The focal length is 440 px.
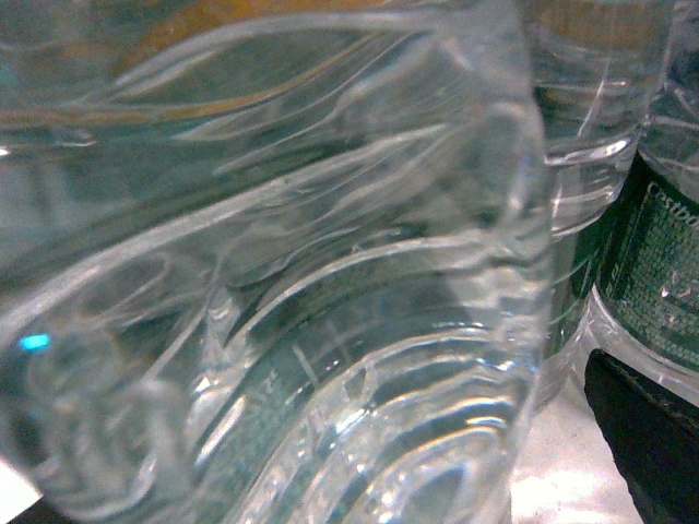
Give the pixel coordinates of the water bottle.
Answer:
(272,273)

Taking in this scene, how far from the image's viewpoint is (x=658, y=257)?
0.104 meters

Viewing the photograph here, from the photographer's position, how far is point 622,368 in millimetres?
89

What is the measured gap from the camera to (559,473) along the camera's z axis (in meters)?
0.160

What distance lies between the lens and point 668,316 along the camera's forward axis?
0.108 metres

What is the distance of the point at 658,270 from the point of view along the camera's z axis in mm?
105

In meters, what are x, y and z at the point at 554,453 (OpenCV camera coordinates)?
(0.075, 0.070, 0.164)

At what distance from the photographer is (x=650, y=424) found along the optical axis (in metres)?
0.079

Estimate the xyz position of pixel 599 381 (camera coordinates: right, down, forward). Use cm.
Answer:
(5.2, 2.4, 9.4)

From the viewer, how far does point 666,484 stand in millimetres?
76

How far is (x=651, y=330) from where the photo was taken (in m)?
0.114
